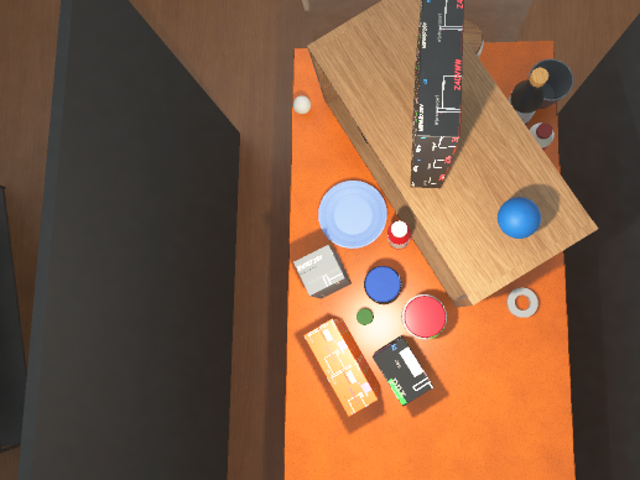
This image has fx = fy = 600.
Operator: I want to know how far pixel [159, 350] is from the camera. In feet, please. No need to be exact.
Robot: 4
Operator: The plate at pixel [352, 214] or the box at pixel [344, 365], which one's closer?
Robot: box
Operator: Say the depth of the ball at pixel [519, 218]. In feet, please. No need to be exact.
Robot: 3
